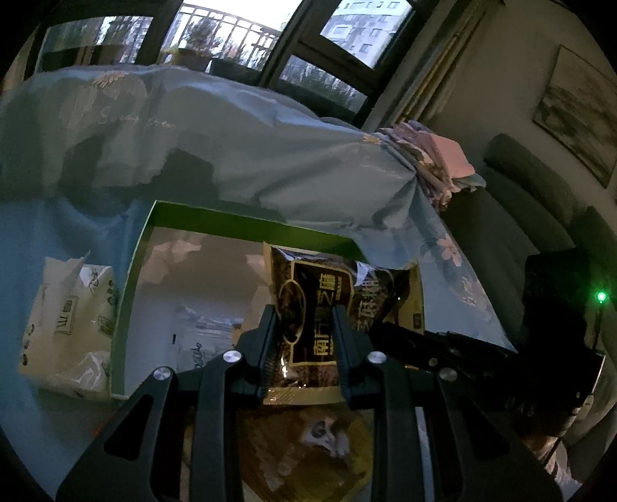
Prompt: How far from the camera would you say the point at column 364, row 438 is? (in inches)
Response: 6.7 inches

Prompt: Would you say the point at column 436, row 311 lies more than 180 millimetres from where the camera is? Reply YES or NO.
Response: YES

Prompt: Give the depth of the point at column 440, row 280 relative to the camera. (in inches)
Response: 21.7 inches

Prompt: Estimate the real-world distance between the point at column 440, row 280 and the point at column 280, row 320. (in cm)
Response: 56.9 centimetres

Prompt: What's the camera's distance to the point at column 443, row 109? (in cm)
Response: 102.5 centimetres

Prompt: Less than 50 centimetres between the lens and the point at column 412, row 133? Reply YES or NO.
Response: NO

